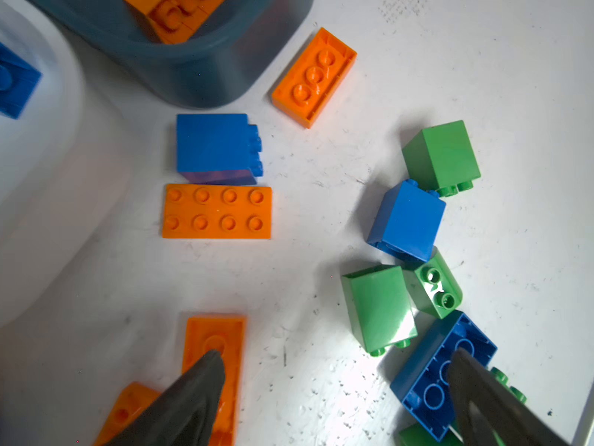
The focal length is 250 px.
[request] Going from the bottom of the image toward the top, which do you get to later: the blue brick at <421, 387> or the green lego at <438, 154>?
A) the blue brick
B) the green lego
[reply] B)
[request] If a curtain were drawn across the photo starting from the left edge, would the green brick at <436, 291> be hidden before the centre is?
A) yes
B) no
[reply] B)
